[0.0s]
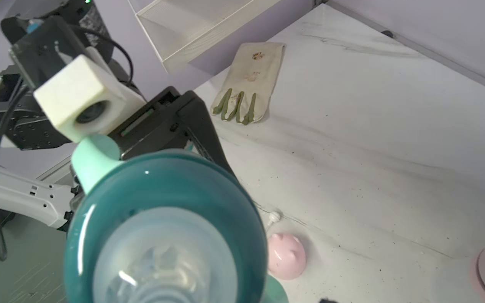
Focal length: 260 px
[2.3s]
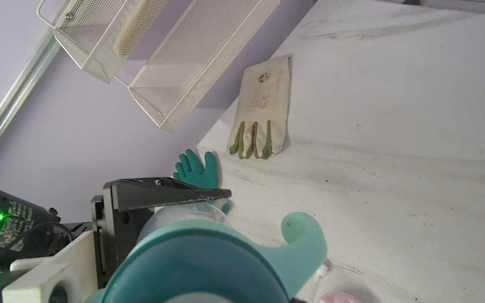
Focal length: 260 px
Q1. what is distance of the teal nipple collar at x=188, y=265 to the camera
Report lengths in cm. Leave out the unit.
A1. 7

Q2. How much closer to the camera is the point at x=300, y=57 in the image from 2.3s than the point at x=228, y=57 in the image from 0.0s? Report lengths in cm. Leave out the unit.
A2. 13

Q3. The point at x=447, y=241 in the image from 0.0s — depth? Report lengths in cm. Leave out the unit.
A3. 43

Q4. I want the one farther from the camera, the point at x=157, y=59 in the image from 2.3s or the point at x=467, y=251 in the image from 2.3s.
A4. point at x=157, y=59 in the image from 2.3s

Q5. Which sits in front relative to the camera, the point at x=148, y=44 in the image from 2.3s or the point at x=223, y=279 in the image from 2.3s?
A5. point at x=223, y=279 in the image from 2.3s

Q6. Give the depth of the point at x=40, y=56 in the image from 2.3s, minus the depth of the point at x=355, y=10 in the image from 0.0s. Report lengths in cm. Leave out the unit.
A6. -32

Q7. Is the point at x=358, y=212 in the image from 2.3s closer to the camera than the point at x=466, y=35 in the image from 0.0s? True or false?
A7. true

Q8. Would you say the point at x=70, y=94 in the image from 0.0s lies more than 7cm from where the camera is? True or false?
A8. true

